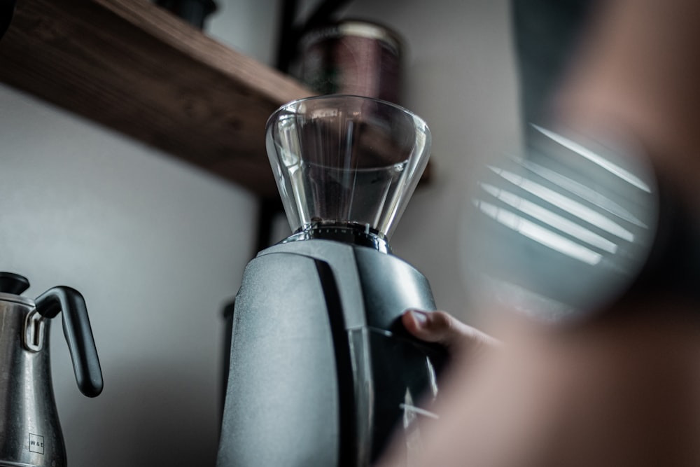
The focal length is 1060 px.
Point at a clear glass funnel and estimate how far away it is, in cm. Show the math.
Pixel: (346, 162)
Edges: (270, 158), (424, 165)
Apparent size = sqrt((424 - 270)**2 + (165 - 158)**2) = 154 px
Real size ~ 12.7 cm
Depth = focal length * real size / apparent size = 1060 * 12.7 / 154 = 87.4 cm
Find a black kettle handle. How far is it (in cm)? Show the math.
Pixel: (75, 335)
Edges: (55, 287), (97, 395)
Apparent size = sqrt((97 - 55)**2 + (395 - 287)**2) = 116 px
Real size ~ 9.1 cm
Depth = focal length * real size / apparent size = 1060 * 9.1 / 116 = 83.2 cm
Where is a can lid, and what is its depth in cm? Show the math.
Pixel: (354, 32)
Edges: (306, 31), (400, 36)
Apparent size = sqrt((400 - 306)**2 + (36 - 31)**2) = 94 px
Real size ~ 10.0 cm
Depth = focal length * real size / apparent size = 1060 * 10.0 / 94 = 112.8 cm
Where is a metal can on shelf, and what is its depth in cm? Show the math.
Pixel: (352, 60)
Edges: (299, 53), (400, 66)
Apparent size = sqrt((400 - 299)**2 + (66 - 53)**2) = 102 px
Real size ~ 10.7 cm
Depth = focal length * real size / apparent size = 1060 * 10.7 / 102 = 111.2 cm
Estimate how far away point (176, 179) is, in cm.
114.3
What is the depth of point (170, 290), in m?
1.104
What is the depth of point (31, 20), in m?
0.909
